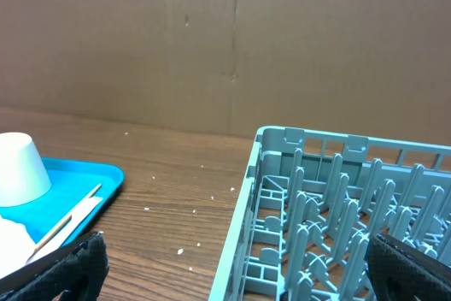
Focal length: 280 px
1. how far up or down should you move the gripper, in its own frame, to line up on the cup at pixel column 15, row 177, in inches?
4.8in down
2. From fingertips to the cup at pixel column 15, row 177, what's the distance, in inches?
about 16.1in
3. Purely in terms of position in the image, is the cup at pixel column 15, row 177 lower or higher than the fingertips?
higher
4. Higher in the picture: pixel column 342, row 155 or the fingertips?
pixel column 342, row 155
